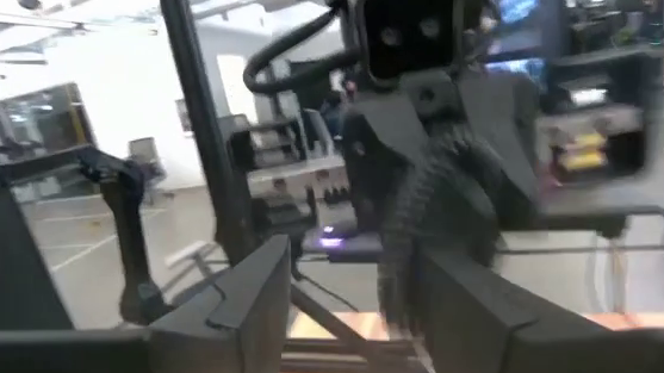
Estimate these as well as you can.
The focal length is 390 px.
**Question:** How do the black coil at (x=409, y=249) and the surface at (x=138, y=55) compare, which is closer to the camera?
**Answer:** the black coil at (x=409, y=249)

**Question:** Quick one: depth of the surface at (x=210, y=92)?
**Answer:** about 0.580 meters

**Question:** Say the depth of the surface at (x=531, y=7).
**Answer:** about 0.798 meters

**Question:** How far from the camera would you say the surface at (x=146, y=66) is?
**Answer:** about 5.225 meters

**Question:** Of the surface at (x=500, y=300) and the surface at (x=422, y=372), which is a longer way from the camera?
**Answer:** the surface at (x=422, y=372)

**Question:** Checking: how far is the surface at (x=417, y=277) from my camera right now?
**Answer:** about 0.101 meters

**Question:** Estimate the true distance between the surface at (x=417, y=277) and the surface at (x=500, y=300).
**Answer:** about 0.032 meters

